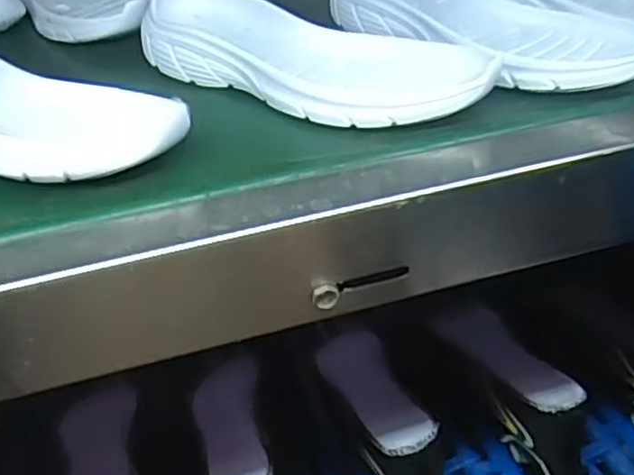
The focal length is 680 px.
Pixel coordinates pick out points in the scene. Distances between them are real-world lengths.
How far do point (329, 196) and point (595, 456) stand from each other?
506mm

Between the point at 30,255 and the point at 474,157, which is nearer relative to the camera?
the point at 30,255

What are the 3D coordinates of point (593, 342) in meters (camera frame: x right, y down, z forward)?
(0.318, 0.121, 0.800)

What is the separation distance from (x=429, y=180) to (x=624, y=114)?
0.141 m

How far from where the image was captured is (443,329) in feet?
2.567

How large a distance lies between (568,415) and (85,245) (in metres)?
0.490

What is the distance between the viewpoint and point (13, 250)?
0.354 m

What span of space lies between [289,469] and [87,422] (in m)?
0.208

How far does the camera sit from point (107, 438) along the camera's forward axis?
0.643 meters

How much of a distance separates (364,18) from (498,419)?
0.446 meters

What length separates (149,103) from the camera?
0.411m

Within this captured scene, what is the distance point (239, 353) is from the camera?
29.52 inches

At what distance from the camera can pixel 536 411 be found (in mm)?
659

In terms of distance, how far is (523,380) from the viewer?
2.258 feet

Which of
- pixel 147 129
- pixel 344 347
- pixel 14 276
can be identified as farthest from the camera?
pixel 344 347

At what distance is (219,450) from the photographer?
2.114 feet

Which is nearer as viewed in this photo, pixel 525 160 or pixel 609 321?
pixel 525 160

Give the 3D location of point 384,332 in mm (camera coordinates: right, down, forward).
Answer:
(77, 109, 788)

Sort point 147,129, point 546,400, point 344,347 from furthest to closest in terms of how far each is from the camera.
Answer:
point 344,347, point 546,400, point 147,129

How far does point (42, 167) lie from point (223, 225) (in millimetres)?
120

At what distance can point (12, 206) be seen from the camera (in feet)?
1.379

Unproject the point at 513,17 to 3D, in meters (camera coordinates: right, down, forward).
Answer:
(0.153, -0.172, 0.539)
